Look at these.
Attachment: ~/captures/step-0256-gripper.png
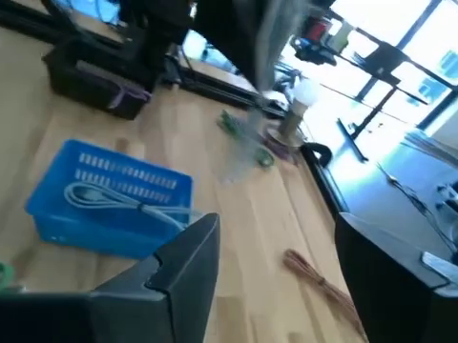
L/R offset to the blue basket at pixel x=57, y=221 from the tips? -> Roughly 19.7 cm left for the blue basket at pixel x=57, y=221.
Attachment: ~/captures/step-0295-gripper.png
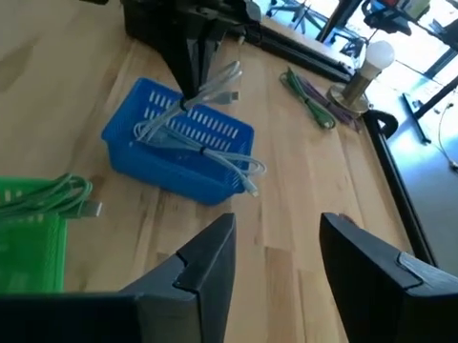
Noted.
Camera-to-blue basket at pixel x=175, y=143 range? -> Depth: 37.7 cm.
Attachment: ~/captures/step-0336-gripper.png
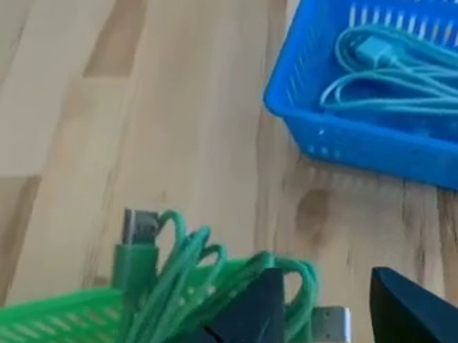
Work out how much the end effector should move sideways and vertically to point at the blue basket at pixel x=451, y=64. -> 7.4 cm right and 4.2 cm up in the tool frame.
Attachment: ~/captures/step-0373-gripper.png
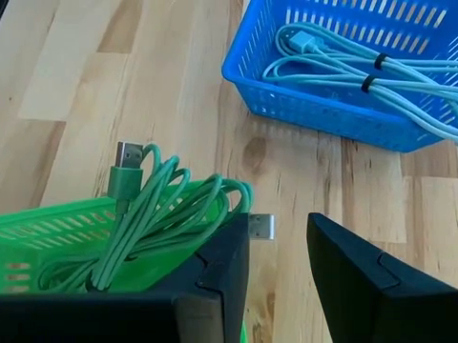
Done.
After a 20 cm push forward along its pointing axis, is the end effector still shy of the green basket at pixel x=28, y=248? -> No
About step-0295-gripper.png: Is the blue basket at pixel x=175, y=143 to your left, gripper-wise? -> Yes
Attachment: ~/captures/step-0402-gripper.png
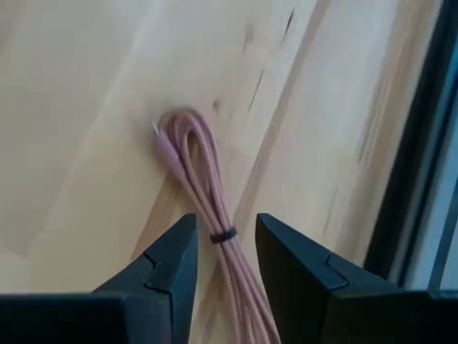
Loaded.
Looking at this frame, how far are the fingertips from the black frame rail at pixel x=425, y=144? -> My estimate: 17.4 cm.
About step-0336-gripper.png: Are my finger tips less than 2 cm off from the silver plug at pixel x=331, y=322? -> No
